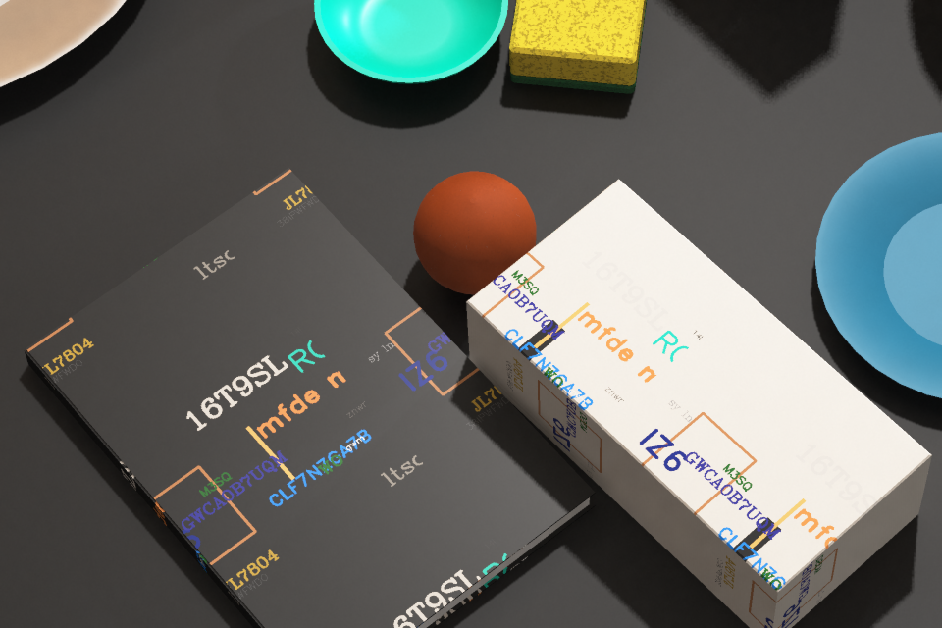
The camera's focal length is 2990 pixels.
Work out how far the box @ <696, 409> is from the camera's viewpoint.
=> Estimated at 1.29 metres.
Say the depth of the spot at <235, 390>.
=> I'd say 1.35 metres.
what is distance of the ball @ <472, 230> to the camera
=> 1.35 metres, roughly.
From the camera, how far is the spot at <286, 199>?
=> Somewhere near 1.40 metres.
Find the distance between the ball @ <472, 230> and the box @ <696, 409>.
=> It's about 0.14 metres.
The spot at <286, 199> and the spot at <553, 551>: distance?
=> Straight line: 0.22 metres.
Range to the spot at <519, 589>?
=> 1.32 metres or so.
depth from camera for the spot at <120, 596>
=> Somewhere near 1.32 metres.
